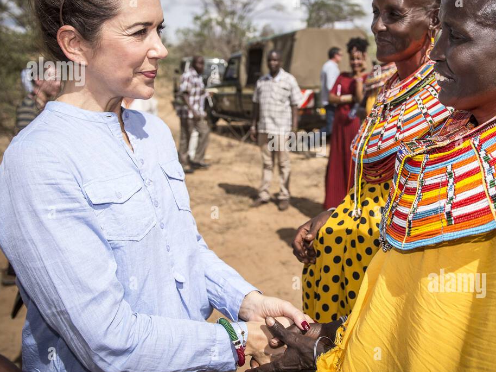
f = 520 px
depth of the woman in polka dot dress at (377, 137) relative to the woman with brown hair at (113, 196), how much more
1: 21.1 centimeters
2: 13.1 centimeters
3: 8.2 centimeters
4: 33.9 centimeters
4
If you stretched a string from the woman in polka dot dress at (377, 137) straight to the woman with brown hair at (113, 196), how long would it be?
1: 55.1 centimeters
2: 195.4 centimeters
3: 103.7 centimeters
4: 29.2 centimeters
1
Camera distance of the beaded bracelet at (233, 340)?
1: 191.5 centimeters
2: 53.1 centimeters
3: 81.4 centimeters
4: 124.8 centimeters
3
